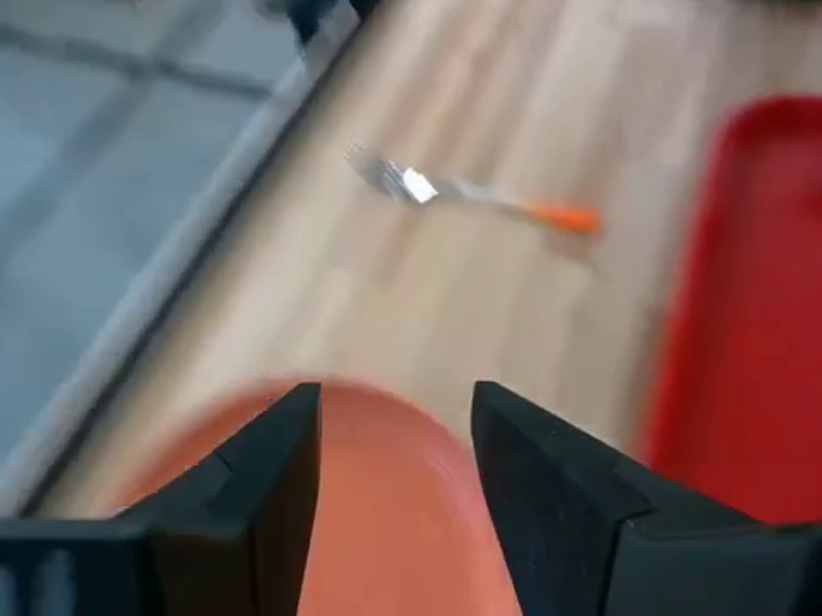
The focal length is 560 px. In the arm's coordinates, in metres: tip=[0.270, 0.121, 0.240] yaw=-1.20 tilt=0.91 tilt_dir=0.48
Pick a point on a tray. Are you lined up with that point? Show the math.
Tray: pixel (773, 420)
Spot straight below the gripper: (436, 570)
Error right in the image ≈ 0.212 m
Error up in the image ≈ 0.078 m
Image right, in the arm's axes = (cos(yaw), sin(yaw)) = (cos(-1.20), sin(-1.20)) = (0.362, -0.932)
Image up, in the arm's axes = (-sin(yaw), cos(yaw)) = (0.932, 0.362)
Move = error right * image right + error up * image up = 0.212 * (0.362, -0.932) + 0.078 * (0.932, 0.362) = (0.149, -0.169) m
New position = tip + move = (0.270, 0.121) + (0.149, -0.169) = (0.419, -0.048) m
Distance to move = sqrt(0.149^2 + (-0.169)^2) = 0.225 m
Lined up (within 0.02 m)? 0.225 >= 0.02, so no
